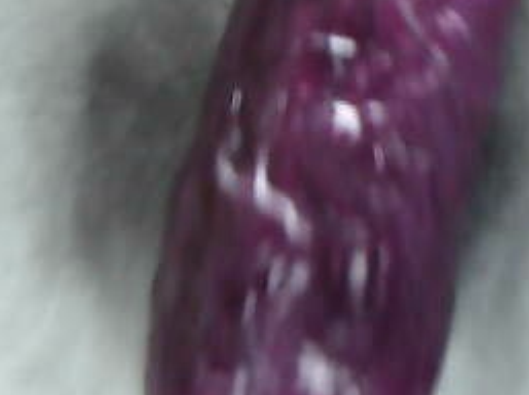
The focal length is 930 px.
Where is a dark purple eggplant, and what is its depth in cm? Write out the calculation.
Pixel: (318, 204)
Opposite edges: (209, 92), (477, 159)
Apparent span = sqrt((477 - 209)^2 + (159 - 92)^2) = 276 px
Real span: about 3.8 cm
Depth = focal length * real span / apparent span = 930 * 3.8 / 276 = 12.8 cm
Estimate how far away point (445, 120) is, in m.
0.120
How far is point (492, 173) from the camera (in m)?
0.146
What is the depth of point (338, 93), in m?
0.117
